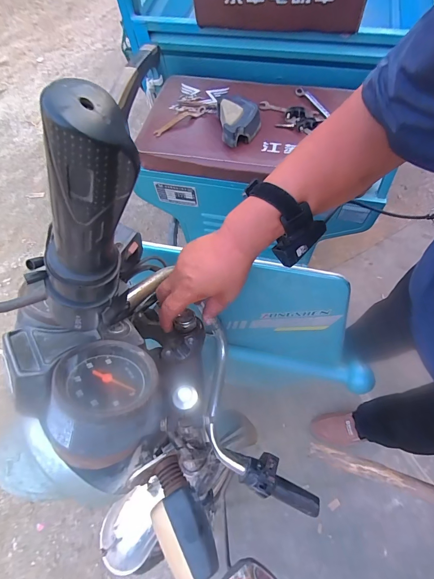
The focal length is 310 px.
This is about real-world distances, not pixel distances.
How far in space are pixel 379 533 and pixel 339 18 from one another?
4.566 ft

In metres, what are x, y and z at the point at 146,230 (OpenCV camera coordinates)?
(-0.317, -0.279, 1.423)

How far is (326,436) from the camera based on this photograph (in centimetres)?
102.3

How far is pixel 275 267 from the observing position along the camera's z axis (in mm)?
463

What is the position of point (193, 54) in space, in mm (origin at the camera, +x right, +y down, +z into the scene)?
(-63, -678, 864)

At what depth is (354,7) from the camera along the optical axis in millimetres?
657

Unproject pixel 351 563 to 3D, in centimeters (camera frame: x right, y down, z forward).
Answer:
(39.9, 79.9, 91.0)

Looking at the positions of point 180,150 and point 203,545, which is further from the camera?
point 180,150

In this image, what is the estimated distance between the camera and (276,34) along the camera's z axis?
741 millimetres

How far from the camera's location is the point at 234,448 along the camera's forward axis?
2.572 feet

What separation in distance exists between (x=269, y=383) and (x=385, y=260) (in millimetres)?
729

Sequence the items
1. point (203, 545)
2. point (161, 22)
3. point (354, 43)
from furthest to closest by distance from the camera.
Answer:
point (161, 22) → point (354, 43) → point (203, 545)

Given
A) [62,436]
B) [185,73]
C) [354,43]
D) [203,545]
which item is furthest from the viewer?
[185,73]

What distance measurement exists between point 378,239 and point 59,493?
1.34 m

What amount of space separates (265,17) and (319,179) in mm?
655

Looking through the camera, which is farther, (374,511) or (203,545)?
(374,511)

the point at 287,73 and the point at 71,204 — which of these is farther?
the point at 287,73

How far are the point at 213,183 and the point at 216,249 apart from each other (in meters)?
0.51

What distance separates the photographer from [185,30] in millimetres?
809

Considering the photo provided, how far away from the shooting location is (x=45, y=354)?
0.986 ft

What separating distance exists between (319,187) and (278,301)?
240 millimetres

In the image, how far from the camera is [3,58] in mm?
2003

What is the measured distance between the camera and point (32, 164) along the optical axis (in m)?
1.64
